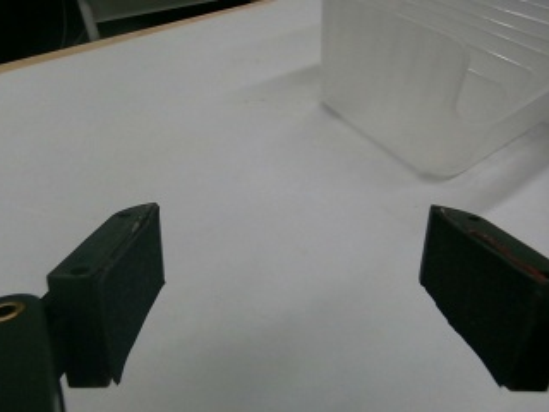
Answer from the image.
Prompt: Distance, pixel (x=259, y=40) to pixel (x=162, y=315)? Answer in cm.
Response: 31.1 cm

Prompt: In the actual world, pixel (x=491, y=71) is how far from pixel (x=102, y=28)? Answer in cm.
Response: 152.5 cm

Prompt: What's the depth of pixel (x=524, y=222) in this frame? Answer in cm.
Response: 22.7 cm

Prompt: depth of pixel (x=102, y=28)
Answer in cm.
Response: 143.8 cm

Prompt: For this image, is the camera closer to pixel (x=491, y=71) or not, when compared with pixel (x=93, y=393)? Return a boolean.
Response: false

Prompt: How far is pixel (x=162, y=315) from where the picture was taken? Answer in cm.
Response: 18.0 cm

